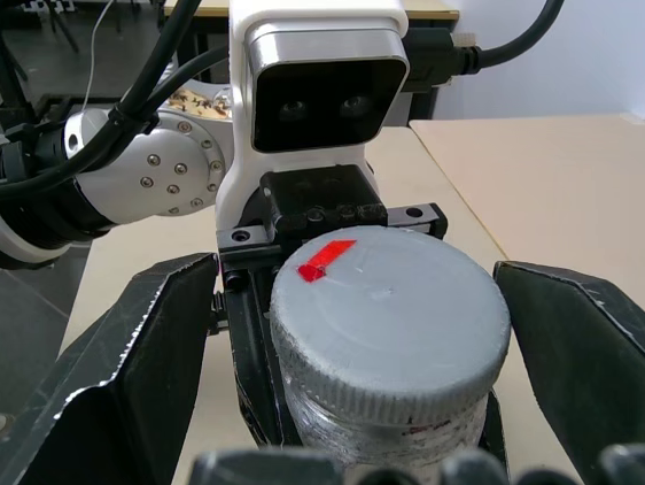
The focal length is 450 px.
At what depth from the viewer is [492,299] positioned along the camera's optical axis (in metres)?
0.089

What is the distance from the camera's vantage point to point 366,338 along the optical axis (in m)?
0.079

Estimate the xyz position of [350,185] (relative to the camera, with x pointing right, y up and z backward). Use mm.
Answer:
(9, 18, -144)

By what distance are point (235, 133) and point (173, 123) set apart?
6.7 cm

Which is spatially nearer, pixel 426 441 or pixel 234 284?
pixel 426 441

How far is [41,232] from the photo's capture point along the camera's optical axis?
21.4 cm

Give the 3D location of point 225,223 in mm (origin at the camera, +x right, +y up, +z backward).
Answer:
(-34, 7, -160)

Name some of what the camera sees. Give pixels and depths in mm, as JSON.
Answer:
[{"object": "lid", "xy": [388, 303], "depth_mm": 86}]

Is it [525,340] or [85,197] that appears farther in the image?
[85,197]

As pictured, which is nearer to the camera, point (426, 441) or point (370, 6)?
point (426, 441)

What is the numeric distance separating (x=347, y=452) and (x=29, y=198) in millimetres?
187

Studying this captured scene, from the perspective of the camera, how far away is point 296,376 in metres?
0.080

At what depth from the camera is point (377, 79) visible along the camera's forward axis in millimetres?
114

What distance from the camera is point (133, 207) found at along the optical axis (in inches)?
8.32

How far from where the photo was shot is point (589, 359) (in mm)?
71

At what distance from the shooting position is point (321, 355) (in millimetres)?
75

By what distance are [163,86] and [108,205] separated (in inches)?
3.43
